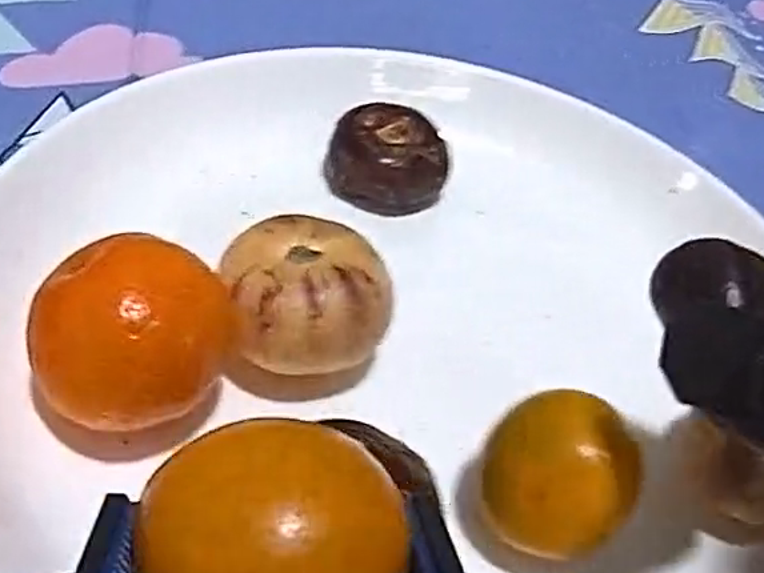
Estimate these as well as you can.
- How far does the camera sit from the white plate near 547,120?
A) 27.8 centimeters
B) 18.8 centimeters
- A
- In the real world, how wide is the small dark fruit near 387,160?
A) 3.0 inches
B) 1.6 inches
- B
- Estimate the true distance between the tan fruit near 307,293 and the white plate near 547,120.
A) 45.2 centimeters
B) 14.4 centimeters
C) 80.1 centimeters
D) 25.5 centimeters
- B
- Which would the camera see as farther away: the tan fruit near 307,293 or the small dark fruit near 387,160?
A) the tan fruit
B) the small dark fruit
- B
